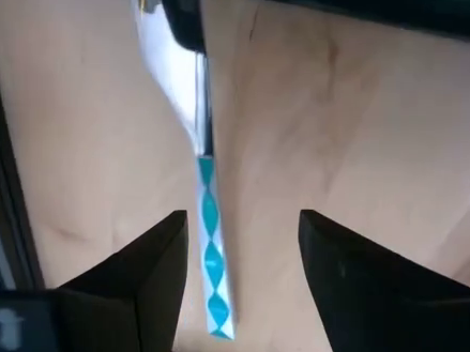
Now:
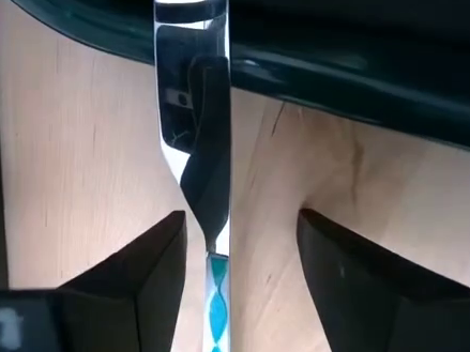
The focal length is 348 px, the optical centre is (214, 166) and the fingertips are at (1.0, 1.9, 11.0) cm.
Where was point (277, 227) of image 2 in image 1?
[260, 133]
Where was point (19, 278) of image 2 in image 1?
[34, 199]
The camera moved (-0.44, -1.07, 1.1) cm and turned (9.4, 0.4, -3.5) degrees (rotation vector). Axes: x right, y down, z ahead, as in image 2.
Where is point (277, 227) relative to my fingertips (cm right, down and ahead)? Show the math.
In image 1: (260, 133)
Lens distortion: small
Without the rotation = (260, 133) rotated by (-9.4, -0.4, 3.5) degrees = (258, 193)
Parallax in y = 193 - 227 = -34 px
Pixels from centre = 193 - 166 = 27 px
Depth = (focal length × move down - pixels from centre × move ahead) / parallax = (348 × (-1.07) - 27 × 1.1) / (-34) = (-372.36 - 29.7) / (-34) = -402.06 / (-34) = 11.8 cm
Right of the camera = (x - centre x) × depth / focal length = (277 - 214) × 11.8 / 348 = 2.1 cm
Down from the camera = (y - centre y) × depth / focal length = (227 - 166) × 11.8 / 348 = 2.1 cm
Offset = (right, down, depth) - fingertips = (2.1, 2.1, 11.8) - (1.0, 1.9, 11.0) = (1.1, 0.2, 0.8) cm
Between the fingers? maybe
